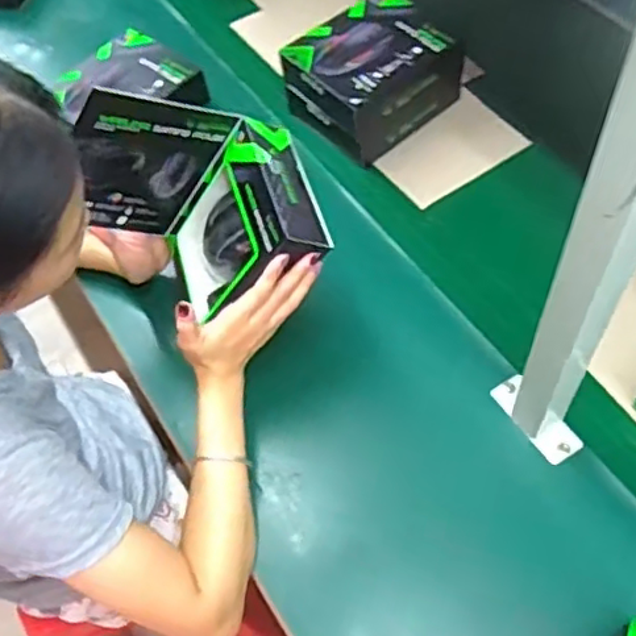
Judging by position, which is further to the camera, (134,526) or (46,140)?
(134,526)

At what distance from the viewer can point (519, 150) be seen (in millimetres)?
943

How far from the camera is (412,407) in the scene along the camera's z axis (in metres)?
0.775

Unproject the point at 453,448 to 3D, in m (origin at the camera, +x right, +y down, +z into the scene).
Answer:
(0.141, 0.135, 0.754)

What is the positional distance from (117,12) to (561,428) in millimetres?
922

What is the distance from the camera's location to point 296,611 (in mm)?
729

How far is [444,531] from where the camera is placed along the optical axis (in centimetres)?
73.2

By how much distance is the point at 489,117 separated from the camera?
38.37 inches

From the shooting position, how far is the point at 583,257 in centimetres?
50.5

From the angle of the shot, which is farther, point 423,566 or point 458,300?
point 458,300

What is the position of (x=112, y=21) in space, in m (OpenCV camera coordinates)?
(-0.321, -0.462, 1.155)

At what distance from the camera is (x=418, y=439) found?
30.16 inches

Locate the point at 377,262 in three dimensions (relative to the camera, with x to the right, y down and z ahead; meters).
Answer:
(0.065, -0.061, 0.808)

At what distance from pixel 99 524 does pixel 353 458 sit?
0.920 ft

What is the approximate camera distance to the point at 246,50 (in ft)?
3.548

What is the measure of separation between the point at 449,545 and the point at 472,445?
0.103 m

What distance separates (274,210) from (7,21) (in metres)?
0.777

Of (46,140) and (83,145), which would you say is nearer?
(46,140)

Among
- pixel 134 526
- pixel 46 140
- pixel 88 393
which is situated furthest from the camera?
pixel 88 393

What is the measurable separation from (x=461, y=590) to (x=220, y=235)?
427 mm

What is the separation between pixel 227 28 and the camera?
1115 millimetres

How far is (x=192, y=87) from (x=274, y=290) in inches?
18.09

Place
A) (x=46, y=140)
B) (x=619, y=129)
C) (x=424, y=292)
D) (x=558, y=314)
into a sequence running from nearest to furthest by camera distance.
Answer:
(x=619, y=129)
(x=46, y=140)
(x=558, y=314)
(x=424, y=292)
